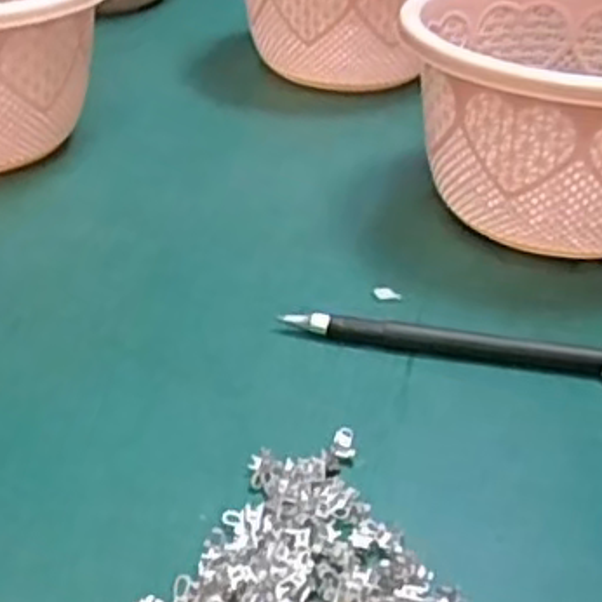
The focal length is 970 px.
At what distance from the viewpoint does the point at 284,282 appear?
37.7cm

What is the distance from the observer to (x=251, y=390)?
0.329 m

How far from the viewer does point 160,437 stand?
1.004 feet

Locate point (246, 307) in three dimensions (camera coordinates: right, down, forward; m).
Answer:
(-0.021, 0.002, 0.364)

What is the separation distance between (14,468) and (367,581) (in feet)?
0.367

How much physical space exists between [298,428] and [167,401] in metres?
0.045

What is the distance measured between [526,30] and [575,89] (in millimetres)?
138

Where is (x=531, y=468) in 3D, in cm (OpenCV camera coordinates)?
(7.0, 5.1, 29.8)

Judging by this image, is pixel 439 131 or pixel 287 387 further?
pixel 439 131

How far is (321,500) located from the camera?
0.275 m

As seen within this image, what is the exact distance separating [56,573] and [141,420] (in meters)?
0.065

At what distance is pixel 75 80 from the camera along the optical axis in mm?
440

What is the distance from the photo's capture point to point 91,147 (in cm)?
47.9

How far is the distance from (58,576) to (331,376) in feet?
0.385

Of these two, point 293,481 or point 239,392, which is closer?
point 293,481

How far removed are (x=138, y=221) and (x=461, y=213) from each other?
138 millimetres

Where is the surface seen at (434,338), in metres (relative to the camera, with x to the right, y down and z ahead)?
(0.047, 0.013, 0.343)

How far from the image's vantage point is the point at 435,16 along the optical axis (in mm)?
421

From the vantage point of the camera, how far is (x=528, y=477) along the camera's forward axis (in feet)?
0.967

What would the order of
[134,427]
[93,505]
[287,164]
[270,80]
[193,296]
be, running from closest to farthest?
[93,505]
[134,427]
[193,296]
[287,164]
[270,80]

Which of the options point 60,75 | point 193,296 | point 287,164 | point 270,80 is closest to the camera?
point 193,296

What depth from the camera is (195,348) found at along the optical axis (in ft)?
1.131

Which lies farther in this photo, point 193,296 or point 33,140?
point 33,140
